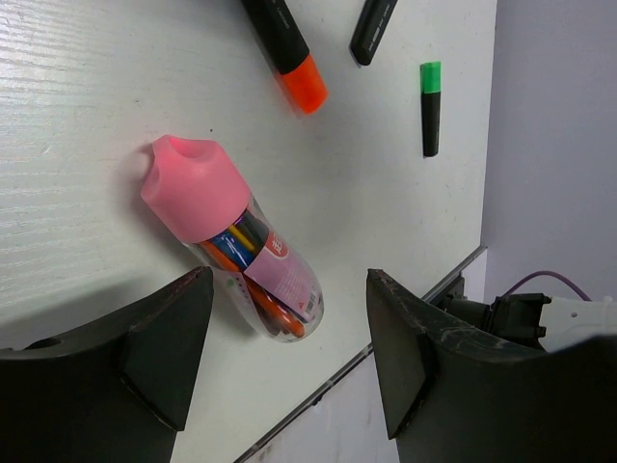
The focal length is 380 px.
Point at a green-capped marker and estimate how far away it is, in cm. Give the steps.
Position in the image: (429, 69)
Endpoints: (430, 63), (430, 156)
Apparent size = 156 − 63 = 93 px
True size ≈ 10.3 cm
Distance from the camera = focal length × true size / apparent size = 380 × 10.3 / 93 = 42.1 cm
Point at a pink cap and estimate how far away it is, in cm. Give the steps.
Position in the image: (194, 187)
Endpoints: (155, 141), (228, 227)
Apparent size = √((228 − 155)² + (227 − 141)²) = 113 px
True size ≈ 4.8 cm
Distance from the camera = focal length × true size / apparent size = 380 × 4.8 / 113 = 16.1 cm
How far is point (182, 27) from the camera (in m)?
0.184
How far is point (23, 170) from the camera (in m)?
0.140
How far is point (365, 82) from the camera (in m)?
0.327
